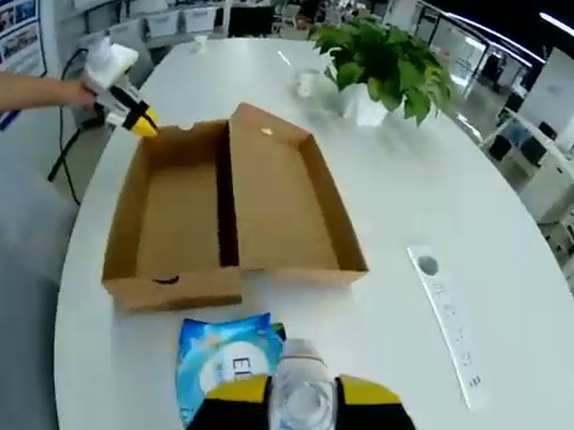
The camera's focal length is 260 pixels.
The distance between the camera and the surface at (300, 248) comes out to 13.0 inches.
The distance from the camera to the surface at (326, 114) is 26.7 inches.
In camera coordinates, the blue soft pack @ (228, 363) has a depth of 9.0 inches.
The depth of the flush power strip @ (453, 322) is 12.7 inches.
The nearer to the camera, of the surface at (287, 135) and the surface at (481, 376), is the surface at (481, 376).
